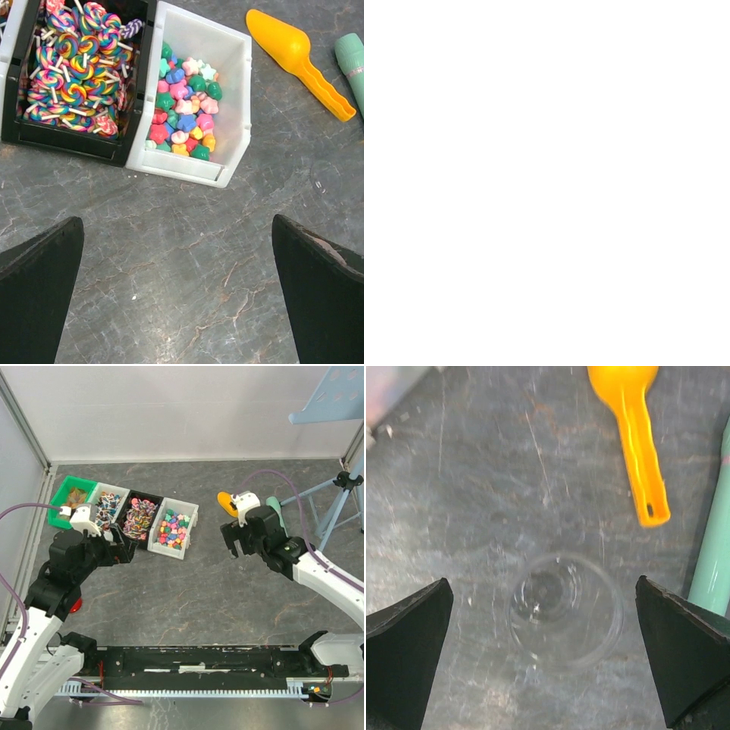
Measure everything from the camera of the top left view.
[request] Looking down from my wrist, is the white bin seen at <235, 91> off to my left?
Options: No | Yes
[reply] No
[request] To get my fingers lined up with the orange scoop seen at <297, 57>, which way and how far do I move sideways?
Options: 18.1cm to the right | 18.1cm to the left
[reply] 18.1cm to the right
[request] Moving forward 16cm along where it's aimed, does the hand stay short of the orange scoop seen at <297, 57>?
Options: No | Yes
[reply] Yes
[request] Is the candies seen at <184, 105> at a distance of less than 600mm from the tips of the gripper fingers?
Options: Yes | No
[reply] Yes
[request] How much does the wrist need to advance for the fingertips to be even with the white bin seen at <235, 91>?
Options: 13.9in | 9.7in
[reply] 9.7in
